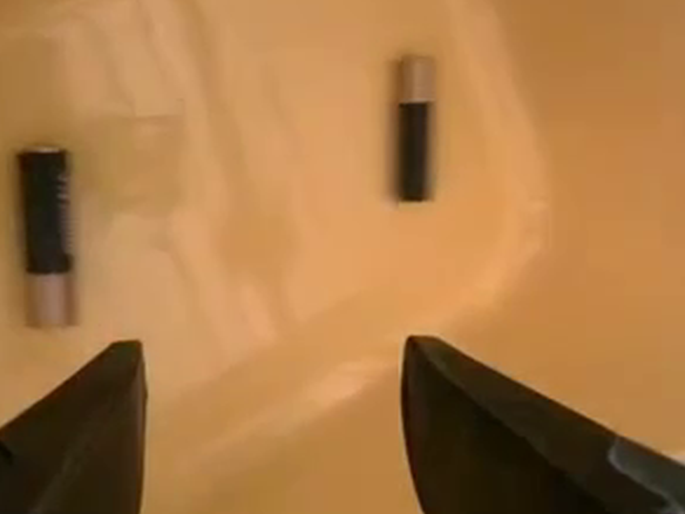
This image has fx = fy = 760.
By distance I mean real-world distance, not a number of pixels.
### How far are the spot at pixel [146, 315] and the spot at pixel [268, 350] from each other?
approximately 0.041 metres

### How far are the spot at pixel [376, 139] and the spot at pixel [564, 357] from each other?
approximately 0.086 metres

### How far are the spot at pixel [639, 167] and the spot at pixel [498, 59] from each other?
approximately 0.053 metres

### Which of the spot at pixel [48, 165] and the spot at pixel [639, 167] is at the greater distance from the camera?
the spot at pixel [639, 167]

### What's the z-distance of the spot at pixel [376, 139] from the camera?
approximately 0.239 metres

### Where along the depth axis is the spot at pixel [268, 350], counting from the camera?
approximately 0.239 metres

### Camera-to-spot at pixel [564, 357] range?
approximately 0.243 metres

